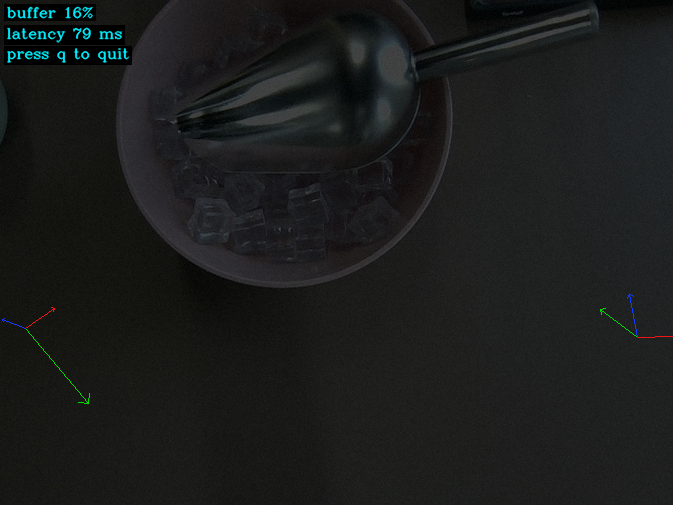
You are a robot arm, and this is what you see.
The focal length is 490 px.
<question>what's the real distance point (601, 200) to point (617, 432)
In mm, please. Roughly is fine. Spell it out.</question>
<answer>One hundred seventy-eight millimetres.</answer>
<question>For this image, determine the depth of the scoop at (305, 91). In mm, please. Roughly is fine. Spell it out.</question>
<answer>Two hundred seventy-seven millimetres.</answer>
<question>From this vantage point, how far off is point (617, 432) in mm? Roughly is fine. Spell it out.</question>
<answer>Three hundred seventy millimetres.</answer>
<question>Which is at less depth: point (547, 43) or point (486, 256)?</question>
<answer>Point (547, 43).</answer>
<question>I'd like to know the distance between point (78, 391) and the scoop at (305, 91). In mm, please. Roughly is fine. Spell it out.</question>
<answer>Two hundred ninety-five millimetres.</answer>
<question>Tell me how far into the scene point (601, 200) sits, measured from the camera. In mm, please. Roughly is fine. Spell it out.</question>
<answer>Three hundred seventy-eight millimetres.</answer>
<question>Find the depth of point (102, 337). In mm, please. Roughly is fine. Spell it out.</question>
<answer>Three hundred eighty-five millimetres.</answer>
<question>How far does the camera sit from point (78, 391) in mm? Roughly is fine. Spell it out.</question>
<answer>Three hundred eighty-four millimetres.</answer>
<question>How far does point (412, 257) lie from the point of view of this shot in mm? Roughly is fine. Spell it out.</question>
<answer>Three hundred eighty-one millimetres.</answer>
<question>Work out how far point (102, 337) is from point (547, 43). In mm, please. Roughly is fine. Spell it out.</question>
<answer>Three hundred seventy millimetres.</answer>
